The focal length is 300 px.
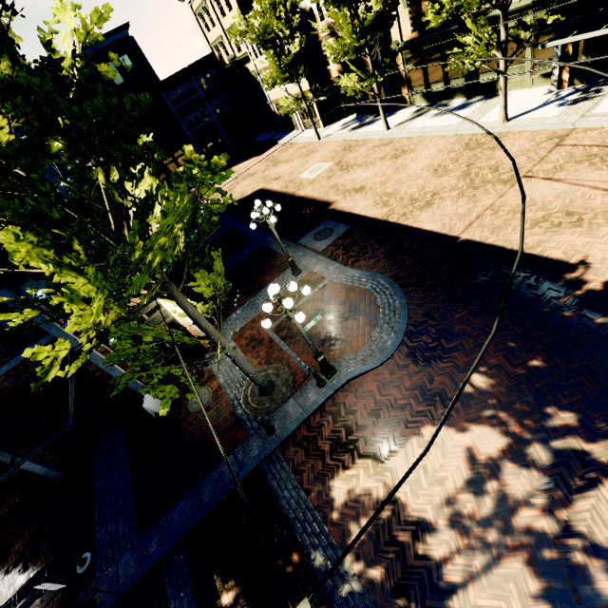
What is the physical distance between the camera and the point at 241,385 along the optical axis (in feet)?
33.8

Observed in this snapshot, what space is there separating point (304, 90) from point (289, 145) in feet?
16.9

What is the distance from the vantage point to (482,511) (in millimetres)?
5719

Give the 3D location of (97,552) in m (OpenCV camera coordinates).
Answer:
(-5.59, 6.72, 8.23)

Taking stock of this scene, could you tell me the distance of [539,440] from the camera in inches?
241

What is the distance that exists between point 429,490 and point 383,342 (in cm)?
402

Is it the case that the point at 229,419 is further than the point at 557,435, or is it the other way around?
the point at 229,419

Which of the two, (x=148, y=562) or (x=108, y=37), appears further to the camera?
(x=108, y=37)

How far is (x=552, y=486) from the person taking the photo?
18.2 feet

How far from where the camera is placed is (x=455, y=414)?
7074 mm

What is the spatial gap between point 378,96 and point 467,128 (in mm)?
6944

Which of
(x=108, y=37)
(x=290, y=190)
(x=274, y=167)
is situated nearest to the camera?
(x=290, y=190)

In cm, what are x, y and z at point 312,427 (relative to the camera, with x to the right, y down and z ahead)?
(22, 337, 833)

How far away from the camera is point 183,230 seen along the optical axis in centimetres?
617

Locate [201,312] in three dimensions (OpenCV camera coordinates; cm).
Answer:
(-308, 24, 918)

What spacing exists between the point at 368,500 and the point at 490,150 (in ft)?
51.8

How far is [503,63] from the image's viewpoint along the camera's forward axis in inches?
547

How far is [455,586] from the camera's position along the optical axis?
17.0 feet

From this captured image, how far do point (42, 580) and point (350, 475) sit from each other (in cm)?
818

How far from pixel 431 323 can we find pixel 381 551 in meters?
5.78

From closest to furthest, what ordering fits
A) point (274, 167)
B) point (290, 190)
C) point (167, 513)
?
point (167, 513), point (290, 190), point (274, 167)

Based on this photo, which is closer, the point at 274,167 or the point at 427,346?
the point at 427,346

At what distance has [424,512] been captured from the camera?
6059mm
